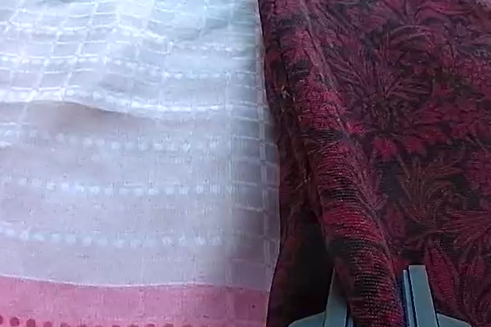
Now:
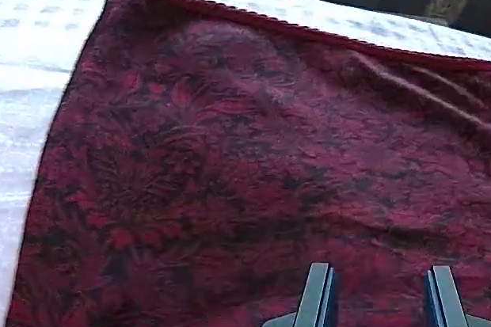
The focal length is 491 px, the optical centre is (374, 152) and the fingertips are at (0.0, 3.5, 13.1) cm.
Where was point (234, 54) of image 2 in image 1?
out of view
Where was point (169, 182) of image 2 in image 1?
[413, 84]
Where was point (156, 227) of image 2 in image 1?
[416, 134]
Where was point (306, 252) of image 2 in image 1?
out of view
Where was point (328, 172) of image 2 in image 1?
out of view
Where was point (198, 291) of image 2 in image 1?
[480, 198]
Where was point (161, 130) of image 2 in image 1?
[386, 30]
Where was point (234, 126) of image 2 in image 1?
[454, 27]
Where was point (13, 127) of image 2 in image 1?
[173, 28]
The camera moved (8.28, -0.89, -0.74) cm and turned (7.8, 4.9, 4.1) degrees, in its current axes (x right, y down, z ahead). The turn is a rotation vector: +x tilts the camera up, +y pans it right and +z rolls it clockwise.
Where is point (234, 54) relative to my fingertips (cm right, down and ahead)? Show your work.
In image 1: out of view, so can't triangulate
Estimated depth: about 23.9 cm
Right of the camera: about -7.1 cm
Down from the camera: about -5.0 cm
From the fingertips = (right, down, depth) - fingertips = (-7.1, -5.0, 23.9) - (0.0, 3.5, 13.1) = (-7.1, -8.5, 10.8) cm
Between the fingers? no
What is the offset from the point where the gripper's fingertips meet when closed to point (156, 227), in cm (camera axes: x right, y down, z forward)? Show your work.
In image 1: (416, 134)
Lens distortion: too large to triangulate
Estimated depth: about 17.1 cm
Right of the camera: about -8.3 cm
Down from the camera: about 2.9 cm
From the fingertips = (right, down, depth) - fingertips = (-8.3, 2.9, 17.1) - (0.0, 3.5, 13.1) = (-8.3, -0.6, 4.0) cm
Between the fingers? no
